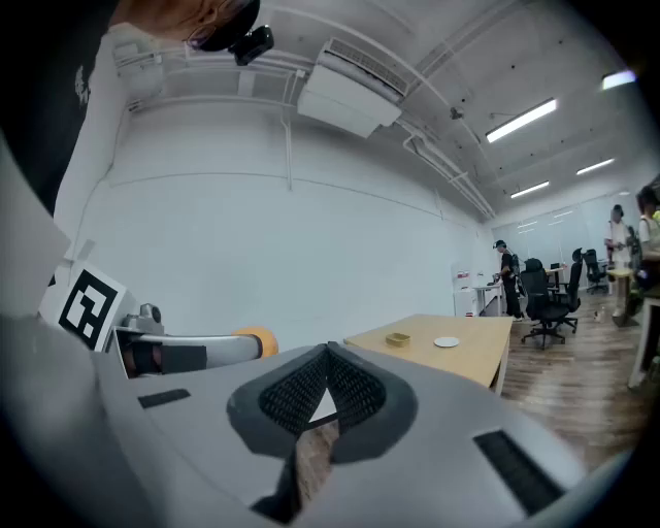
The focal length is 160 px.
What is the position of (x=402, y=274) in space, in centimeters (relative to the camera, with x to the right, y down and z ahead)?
(74.4, 10.6, 150.8)

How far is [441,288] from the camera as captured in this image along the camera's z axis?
1844 mm

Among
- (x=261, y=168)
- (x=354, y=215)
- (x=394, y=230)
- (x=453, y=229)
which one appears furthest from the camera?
(x=453, y=229)

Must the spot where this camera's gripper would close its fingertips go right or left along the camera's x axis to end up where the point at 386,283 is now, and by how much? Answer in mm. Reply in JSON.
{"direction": "right", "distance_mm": 526}

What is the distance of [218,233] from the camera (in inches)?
33.80

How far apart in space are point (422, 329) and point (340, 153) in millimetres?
1814

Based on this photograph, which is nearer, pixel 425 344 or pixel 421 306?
pixel 425 344

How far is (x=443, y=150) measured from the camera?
5.098 ft

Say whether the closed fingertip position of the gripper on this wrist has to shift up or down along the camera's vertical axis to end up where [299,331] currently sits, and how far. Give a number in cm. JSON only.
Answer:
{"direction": "down", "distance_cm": 40.1}

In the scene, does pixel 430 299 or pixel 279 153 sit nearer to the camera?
pixel 279 153

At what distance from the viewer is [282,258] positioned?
3.345 ft

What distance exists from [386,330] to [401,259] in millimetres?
750

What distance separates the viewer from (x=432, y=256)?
1837 mm

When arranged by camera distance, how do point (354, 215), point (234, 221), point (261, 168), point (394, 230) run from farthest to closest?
point (394, 230) → point (354, 215) → point (261, 168) → point (234, 221)

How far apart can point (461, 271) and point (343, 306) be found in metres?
2.00

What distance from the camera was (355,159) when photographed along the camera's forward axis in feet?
4.91

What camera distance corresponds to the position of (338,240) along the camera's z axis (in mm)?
1237

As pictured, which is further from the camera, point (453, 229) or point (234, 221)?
point (453, 229)

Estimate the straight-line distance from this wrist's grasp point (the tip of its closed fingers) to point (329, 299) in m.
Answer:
1.04

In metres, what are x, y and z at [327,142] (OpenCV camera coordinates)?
(-0.029, -1.269, 1.377)

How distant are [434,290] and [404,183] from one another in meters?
1.47

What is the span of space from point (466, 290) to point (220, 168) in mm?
3139

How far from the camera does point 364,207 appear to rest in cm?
142.2

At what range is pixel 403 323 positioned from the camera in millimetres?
1289

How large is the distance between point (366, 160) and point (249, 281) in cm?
174.0

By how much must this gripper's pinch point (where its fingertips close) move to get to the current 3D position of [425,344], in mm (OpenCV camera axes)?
(573, 426, 674)

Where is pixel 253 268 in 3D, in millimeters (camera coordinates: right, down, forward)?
(-489, 26, 929)
